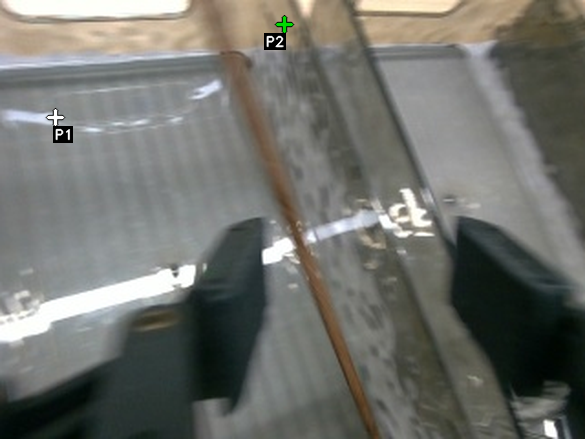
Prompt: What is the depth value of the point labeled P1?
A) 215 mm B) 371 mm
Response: A

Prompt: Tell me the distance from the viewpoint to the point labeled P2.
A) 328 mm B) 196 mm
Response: B

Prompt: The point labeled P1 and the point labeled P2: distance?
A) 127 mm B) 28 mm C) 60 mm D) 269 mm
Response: A

